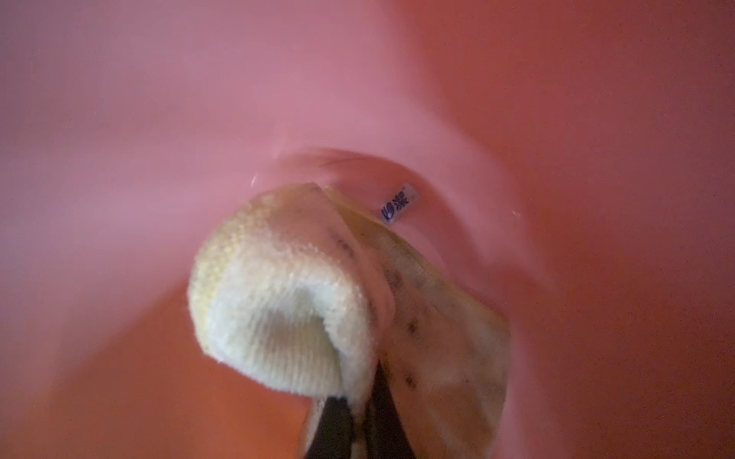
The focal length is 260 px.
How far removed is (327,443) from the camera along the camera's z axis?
5.9cm

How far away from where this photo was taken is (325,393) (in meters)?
0.080

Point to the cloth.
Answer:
(286, 294)

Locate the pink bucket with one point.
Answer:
[158,119]

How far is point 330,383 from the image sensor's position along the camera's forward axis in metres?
0.081

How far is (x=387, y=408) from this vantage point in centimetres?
6.9

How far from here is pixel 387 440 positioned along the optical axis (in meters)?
0.060

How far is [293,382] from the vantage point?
80 millimetres

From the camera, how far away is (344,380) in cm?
8.1

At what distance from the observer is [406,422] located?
0.180 meters

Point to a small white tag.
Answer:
(399, 207)
